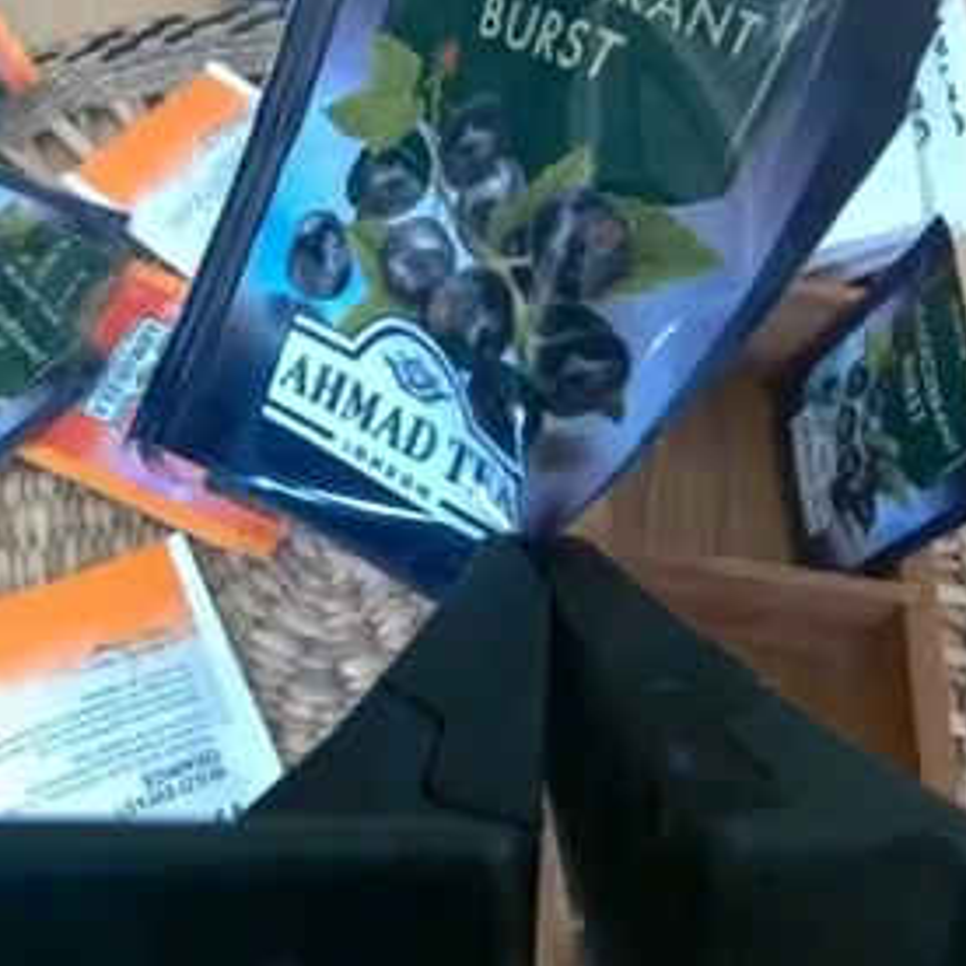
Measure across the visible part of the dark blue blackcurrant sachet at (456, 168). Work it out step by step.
Actual size ≈ 5.5 cm
Edges: (264, 101), (782, 283)
Size in the image = √((782 − 264)² + (283 − 101)²) = 549 px
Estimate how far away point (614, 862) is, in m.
0.076
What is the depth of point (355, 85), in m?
0.113
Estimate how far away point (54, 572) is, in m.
0.278
